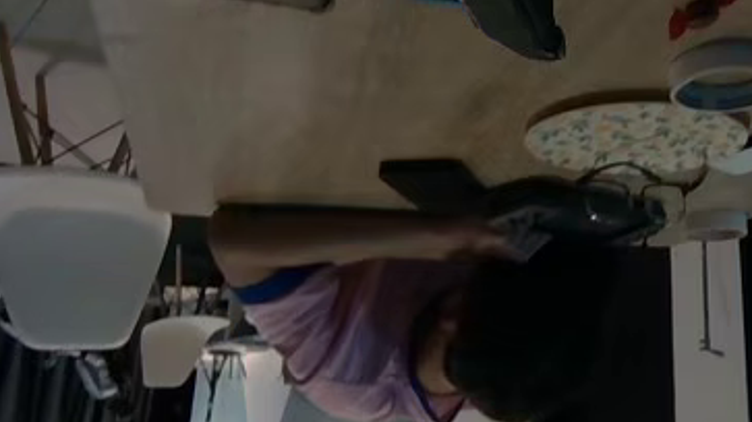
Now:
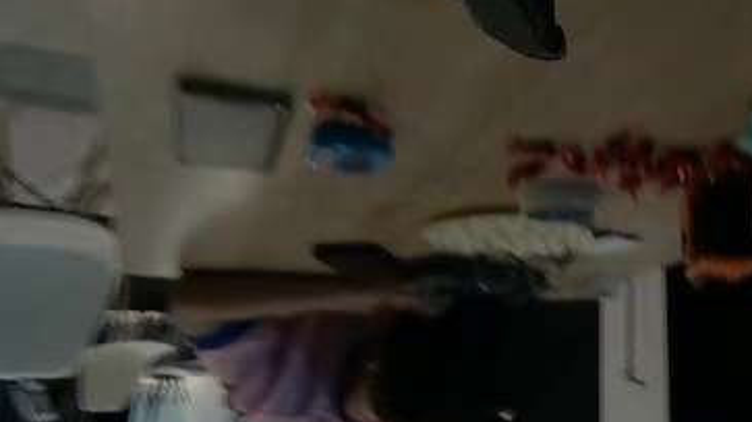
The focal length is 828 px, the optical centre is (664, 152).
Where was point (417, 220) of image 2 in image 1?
[519, 118]
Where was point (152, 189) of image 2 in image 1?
[163, 63]
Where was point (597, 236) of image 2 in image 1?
[747, 145]
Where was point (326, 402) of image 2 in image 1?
[396, 368]
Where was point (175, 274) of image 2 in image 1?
[210, 209]
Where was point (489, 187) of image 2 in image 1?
[627, 57]
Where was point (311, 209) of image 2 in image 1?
[380, 102]
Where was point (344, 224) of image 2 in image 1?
[422, 127]
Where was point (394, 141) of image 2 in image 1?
out of view
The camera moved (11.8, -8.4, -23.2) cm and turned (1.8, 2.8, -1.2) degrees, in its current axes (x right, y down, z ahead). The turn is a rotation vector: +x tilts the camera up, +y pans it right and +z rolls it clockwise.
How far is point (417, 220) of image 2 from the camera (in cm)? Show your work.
In image 1: (519, 118)
Lens distortion: small
Corrected for the turn = (519, 118) rotated by (-1.8, -2.8, 1.2) degrees = (478, 140)
Disparity in y = 140 − 220 = -80 px
Pixels from centre = 140 − 152 = -12 px
Depth = (focal length × move down − pixels from centre × move ahead) / disparity = (828 × (-8.4) − (-12) × (-23.2)) / (-80) = (-6955.2 − 278.4) / (-80) = -7233.6 / (-80) = 90.4 cm
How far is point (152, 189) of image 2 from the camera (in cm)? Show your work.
In image 1: (163, 63)
Lens distortion: small
Corrected for the turn = (163, 63) rotated by (-1.8, -2.8, 1.2) degrees = (109, 76)
Disparity in y = 76 − 189 = -113 px
Pixels from centre = 76 − 152 = -76 px
Depth = (focal length × move down − pixels from centre × move ahead) / disparity = (828 × (-8.4) − (-76) × (-23.2)) / (-113) = (-6955.2 − 1763.2) / (-113) = -8718.4 / (-113) = 77.2 cm
